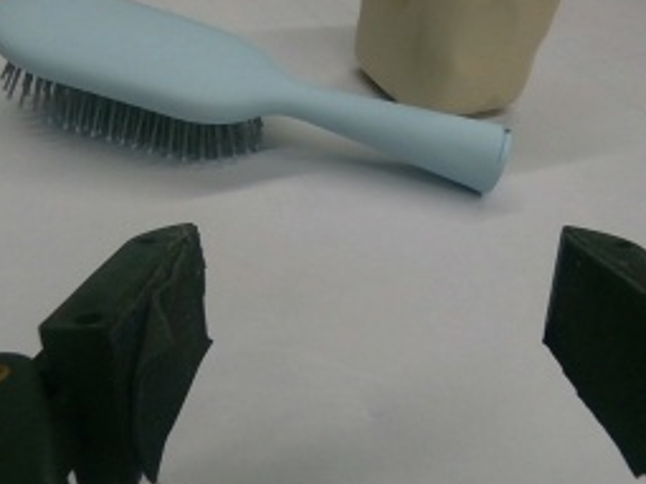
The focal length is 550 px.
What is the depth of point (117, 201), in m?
0.219
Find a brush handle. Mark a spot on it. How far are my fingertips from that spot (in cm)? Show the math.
Where the fingertips would meet: pixel (374, 275), depth: about 10.8 cm
Brush handle: pixel (454, 145), depth: about 23.9 cm
Ahead = object depth - fingertip depth = 23.9 - 10.8 = 13.1 cm
Right of the fingertips: about 4.1 cm
Down from the fingertips: about -6.2 cm
Total distance = sqrt(ahead^2 + right^2 + down^2) = sqrt(13.1^2 + 4.1^2 + (-6.2)^2) = 15.1 cm
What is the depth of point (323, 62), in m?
0.329
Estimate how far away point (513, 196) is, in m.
0.263
